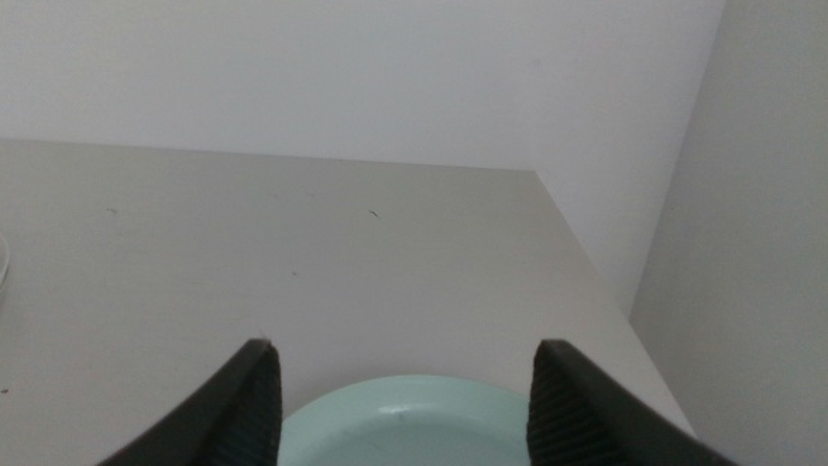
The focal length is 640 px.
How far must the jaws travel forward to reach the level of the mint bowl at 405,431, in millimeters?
168 mm
